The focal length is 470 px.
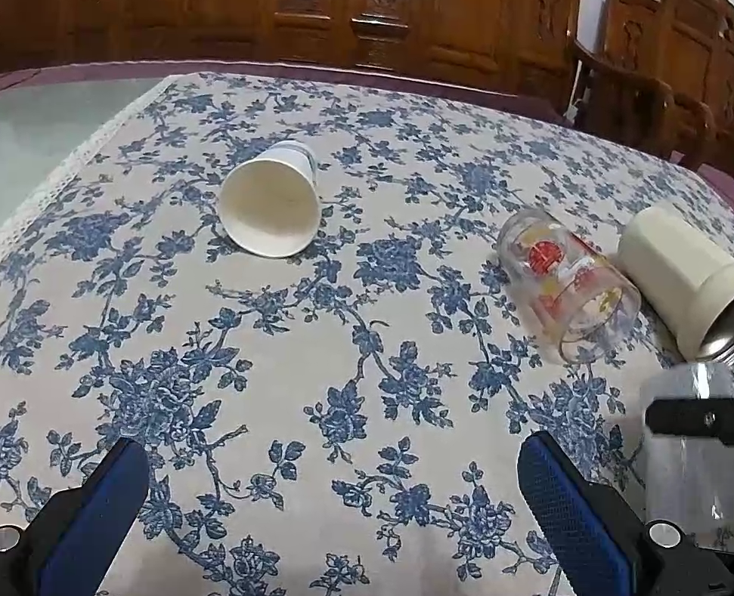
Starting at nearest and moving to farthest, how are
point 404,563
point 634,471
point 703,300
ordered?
point 404,563 < point 634,471 < point 703,300

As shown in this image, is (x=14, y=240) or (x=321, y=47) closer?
(x=14, y=240)

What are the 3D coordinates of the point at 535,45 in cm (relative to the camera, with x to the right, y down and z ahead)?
(51.6, -75.6, 118.4)

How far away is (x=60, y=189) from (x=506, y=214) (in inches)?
16.34

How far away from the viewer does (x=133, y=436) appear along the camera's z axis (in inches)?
7.71

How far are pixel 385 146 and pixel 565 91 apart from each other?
3.392 feet

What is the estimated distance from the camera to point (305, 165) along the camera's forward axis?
311mm

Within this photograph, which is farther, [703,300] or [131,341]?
[703,300]

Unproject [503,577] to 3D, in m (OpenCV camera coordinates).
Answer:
(0.062, 0.123, 0.173)

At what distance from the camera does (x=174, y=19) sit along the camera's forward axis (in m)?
1.123

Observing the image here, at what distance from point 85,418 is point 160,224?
177 mm

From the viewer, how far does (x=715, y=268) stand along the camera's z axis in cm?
26.8

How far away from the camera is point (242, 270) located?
0.303 metres

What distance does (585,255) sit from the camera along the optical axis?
10.68 inches

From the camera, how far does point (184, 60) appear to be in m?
1.145

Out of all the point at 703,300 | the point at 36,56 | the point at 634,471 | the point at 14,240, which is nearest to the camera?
the point at 634,471

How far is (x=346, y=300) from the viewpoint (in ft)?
0.969

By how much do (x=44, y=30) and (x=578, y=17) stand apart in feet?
5.723

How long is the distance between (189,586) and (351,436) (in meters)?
0.105

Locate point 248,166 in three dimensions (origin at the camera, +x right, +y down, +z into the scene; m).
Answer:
(-0.075, -0.084, 0.281)

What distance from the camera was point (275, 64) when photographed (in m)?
1.152

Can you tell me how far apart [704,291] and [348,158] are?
348mm
